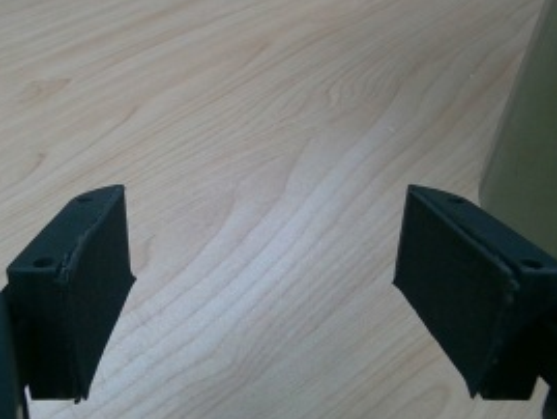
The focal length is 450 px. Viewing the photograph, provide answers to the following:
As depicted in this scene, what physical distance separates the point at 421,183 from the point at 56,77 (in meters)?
0.247

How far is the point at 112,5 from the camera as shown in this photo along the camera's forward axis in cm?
36.7

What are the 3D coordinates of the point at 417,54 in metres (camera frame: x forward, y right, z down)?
(0.318, 0.094, -0.106)

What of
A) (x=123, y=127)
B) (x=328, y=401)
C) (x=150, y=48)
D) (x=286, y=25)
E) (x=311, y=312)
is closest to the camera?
(x=328, y=401)

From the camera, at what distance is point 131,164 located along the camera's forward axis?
0.243 m

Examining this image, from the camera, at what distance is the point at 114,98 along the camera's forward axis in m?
0.282

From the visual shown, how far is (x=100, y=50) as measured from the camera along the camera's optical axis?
0.320m

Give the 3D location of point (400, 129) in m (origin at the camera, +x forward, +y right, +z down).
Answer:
(0.268, 0.069, -0.046)

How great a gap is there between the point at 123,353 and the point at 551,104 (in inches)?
7.29

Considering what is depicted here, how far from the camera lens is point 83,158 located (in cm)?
24.5

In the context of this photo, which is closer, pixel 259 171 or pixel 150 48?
pixel 259 171

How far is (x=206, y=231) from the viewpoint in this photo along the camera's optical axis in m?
0.216

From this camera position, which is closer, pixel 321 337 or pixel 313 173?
pixel 321 337

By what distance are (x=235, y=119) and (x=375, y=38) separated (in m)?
0.133

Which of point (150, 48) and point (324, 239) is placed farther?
point (150, 48)

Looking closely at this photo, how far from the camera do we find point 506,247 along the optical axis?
8.0cm

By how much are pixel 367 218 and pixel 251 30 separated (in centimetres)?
19.2

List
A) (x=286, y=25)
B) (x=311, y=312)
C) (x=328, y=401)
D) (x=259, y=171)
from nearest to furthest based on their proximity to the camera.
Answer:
(x=328, y=401) < (x=311, y=312) < (x=259, y=171) < (x=286, y=25)

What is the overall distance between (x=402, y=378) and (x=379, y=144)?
0.431 feet

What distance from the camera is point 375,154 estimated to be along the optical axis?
0.254 meters

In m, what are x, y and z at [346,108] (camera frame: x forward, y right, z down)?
(0.279, 0.041, -0.061)

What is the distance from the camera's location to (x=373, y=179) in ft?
0.792

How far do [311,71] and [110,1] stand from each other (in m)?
0.200
